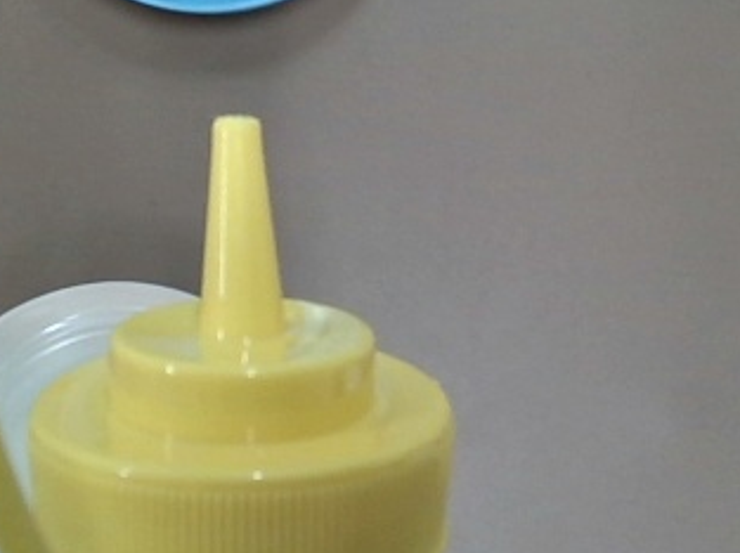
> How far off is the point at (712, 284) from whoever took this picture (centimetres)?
Close to 46.2 centimetres.
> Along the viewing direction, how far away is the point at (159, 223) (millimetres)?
Around 447 millimetres.
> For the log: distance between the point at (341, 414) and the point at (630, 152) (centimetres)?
They're about 39.5 centimetres apart.
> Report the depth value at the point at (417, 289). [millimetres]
The camera is 451 millimetres from the point at (417, 289).
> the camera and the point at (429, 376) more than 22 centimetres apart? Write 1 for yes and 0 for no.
1
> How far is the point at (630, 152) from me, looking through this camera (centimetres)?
Roughly 46.9 centimetres.
